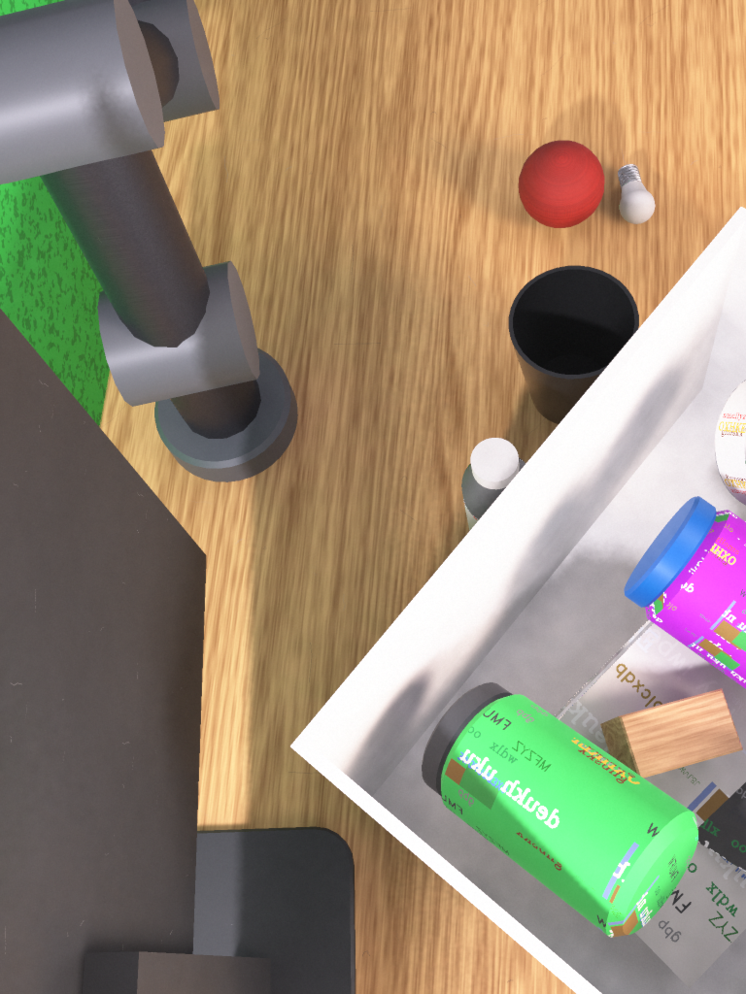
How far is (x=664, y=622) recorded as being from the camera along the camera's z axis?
0.687m

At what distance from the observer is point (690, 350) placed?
784 millimetres

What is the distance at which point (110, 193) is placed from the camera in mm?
658

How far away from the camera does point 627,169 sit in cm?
95.3

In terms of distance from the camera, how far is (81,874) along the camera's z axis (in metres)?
0.544

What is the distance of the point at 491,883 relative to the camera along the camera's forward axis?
78.9 cm

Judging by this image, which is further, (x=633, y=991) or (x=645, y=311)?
(x=645, y=311)

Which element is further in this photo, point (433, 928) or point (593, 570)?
point (593, 570)

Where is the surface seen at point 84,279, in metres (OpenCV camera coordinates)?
(-0.325, -0.245, 1.356)

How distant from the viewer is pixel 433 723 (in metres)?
0.832

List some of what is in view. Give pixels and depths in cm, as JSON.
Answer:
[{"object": "block", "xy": [673, 734], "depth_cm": 68.4}, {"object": "ball", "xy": [561, 183], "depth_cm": 90.9}]

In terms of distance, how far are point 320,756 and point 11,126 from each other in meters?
0.353

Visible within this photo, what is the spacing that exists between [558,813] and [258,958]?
0.804 ft

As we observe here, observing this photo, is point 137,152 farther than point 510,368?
No

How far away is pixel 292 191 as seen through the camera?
3.331 feet

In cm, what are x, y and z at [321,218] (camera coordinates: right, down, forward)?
(-4.3, -23.1, 100.1)

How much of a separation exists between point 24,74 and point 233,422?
33.7cm

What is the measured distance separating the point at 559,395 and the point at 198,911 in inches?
16.77
